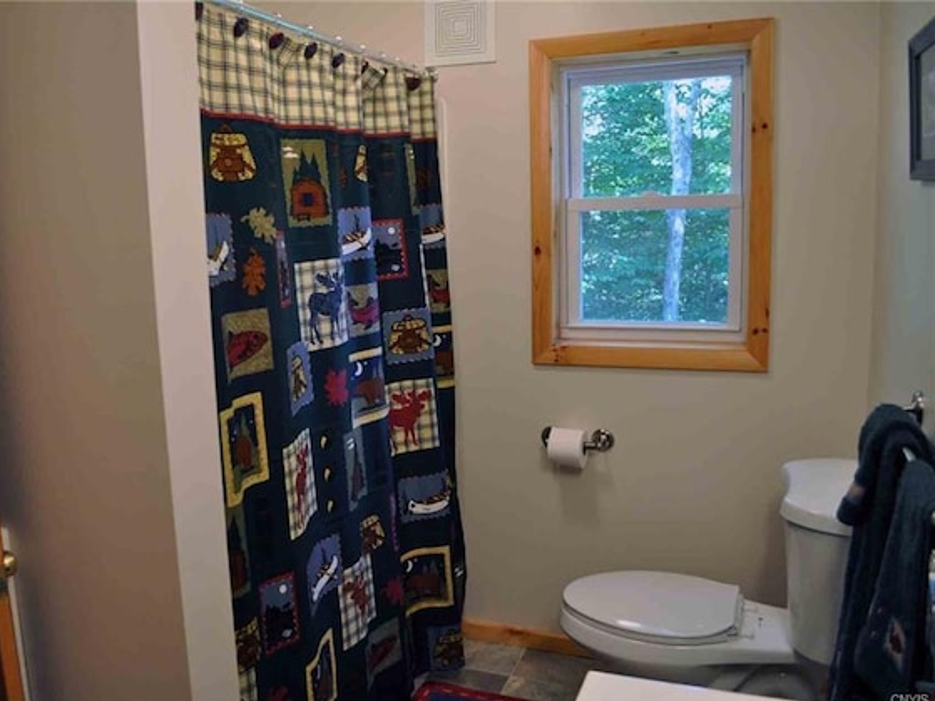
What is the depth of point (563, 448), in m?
2.648
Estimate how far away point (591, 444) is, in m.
2.689
